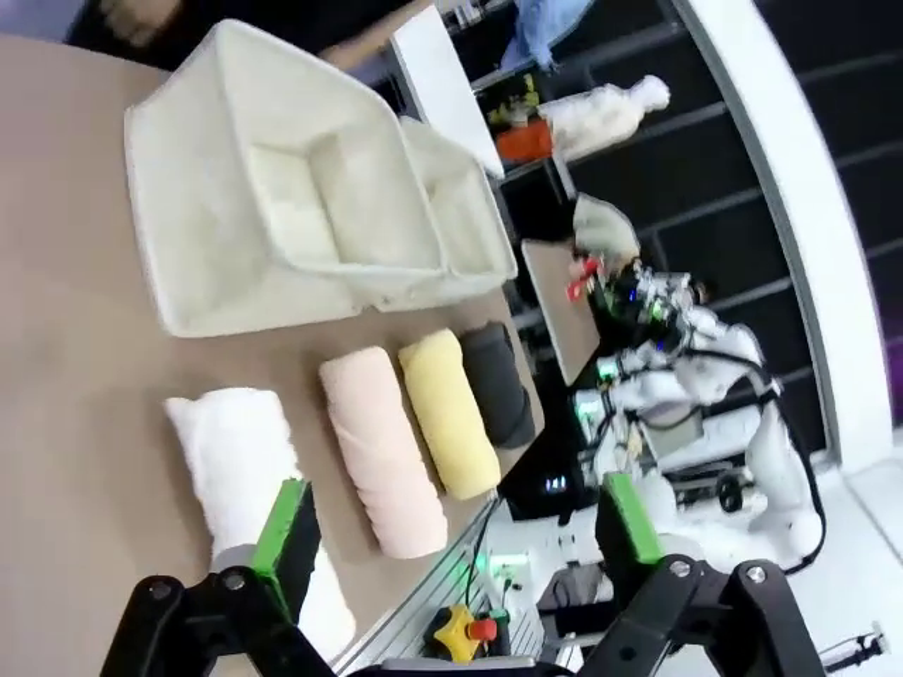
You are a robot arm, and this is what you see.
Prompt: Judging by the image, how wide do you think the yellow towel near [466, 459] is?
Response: Close to 7.7 cm.

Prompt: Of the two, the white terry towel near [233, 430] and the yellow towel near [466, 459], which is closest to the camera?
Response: I'd say the white terry towel.

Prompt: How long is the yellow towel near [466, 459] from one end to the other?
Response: I'd guess 20.7 cm.

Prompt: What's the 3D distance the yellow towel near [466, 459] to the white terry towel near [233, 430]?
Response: 35.7 cm or so.

